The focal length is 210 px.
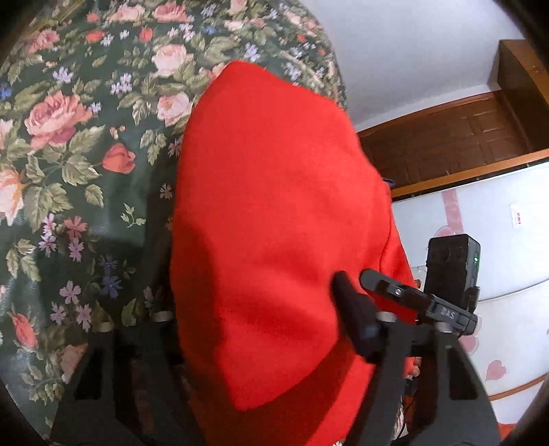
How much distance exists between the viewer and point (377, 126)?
1.877 meters

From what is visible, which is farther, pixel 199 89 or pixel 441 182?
pixel 441 182

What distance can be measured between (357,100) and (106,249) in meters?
2.135

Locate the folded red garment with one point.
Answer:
[274, 212]

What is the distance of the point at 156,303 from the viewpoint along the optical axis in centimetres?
10.8

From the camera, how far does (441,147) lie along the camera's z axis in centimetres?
139.4

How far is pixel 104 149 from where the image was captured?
0.106 meters

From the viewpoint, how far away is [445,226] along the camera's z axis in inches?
37.40

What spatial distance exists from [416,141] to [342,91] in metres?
1.662

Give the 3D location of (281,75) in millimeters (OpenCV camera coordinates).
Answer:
(8, -172, 206)

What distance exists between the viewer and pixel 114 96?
11.5cm

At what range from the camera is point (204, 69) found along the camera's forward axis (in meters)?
0.167

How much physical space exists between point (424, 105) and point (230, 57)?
2279 mm

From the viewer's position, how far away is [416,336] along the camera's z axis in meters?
0.065

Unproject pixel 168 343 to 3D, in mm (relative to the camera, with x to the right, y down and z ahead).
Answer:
(-43, 49, 66)

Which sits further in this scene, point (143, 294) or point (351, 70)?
point (351, 70)

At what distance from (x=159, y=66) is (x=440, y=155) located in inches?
82.26

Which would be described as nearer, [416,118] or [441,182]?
[441,182]
